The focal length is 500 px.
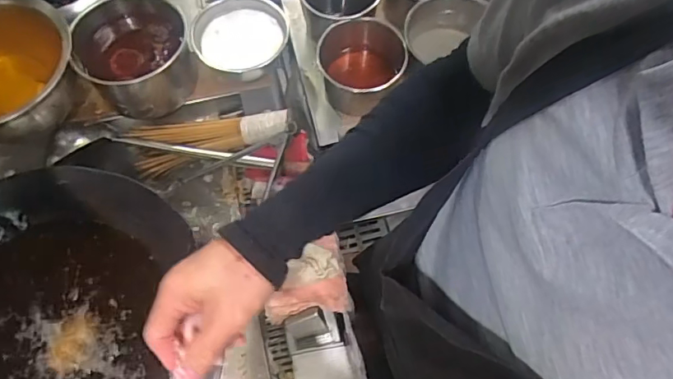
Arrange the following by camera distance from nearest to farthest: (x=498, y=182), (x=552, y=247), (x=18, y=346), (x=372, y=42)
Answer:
1. (x=552, y=247)
2. (x=498, y=182)
3. (x=18, y=346)
4. (x=372, y=42)

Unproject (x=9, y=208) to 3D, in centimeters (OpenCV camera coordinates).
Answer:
(-47.8, 2.8, 72.7)

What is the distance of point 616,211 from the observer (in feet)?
0.814

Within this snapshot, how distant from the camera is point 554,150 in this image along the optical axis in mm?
291

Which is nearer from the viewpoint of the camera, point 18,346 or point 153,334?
point 153,334

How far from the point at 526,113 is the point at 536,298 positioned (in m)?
0.113

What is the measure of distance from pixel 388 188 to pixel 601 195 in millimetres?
216

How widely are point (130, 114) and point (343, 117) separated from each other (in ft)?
1.246

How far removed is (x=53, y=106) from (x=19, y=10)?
174 mm

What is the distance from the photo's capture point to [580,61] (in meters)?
0.279

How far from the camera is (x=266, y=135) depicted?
0.838 m

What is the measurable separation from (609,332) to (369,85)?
0.782m

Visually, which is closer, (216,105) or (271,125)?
(271,125)

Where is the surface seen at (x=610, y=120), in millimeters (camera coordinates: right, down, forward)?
(140, -35, 261)

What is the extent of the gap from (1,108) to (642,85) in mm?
933

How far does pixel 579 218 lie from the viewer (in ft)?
0.901

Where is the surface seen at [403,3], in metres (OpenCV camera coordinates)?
(0.133, -0.369, 1.003)

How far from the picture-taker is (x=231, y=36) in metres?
0.881

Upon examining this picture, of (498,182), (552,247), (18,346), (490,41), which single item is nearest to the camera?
(552,247)

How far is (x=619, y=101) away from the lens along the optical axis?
25.8 centimetres

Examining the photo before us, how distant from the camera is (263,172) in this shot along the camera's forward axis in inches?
32.68

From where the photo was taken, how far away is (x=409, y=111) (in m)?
0.468

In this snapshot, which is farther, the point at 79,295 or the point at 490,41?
the point at 79,295
